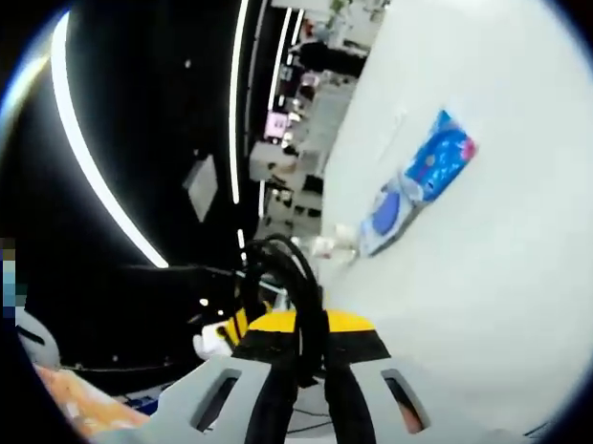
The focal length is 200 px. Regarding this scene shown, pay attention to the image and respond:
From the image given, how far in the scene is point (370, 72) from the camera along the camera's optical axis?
2.027 ft

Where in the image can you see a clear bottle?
(329, 246)

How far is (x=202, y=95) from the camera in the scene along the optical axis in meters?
2.82

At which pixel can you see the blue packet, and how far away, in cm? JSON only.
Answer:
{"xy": [439, 159], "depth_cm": 23.3}

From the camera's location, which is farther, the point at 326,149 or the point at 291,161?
the point at 291,161

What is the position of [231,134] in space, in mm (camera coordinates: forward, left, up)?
(4071, 1455, 1948)

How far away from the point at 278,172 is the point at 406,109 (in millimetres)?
3274

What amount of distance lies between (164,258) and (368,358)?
121.21 inches

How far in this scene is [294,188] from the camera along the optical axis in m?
3.61

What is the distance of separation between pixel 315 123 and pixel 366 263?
3.212 feet

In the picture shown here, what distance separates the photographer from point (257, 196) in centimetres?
524.7

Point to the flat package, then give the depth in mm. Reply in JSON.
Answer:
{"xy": [391, 210], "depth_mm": 364}

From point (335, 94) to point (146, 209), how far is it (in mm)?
2997

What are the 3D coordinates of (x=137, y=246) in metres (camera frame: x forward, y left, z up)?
(1.931, 1.977, -0.315)

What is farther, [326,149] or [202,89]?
[202,89]

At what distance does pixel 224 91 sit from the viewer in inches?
130.18

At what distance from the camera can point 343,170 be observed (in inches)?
32.32

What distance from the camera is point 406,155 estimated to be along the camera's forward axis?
1.156ft

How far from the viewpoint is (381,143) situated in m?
0.48

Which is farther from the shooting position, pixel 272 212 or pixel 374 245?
pixel 272 212
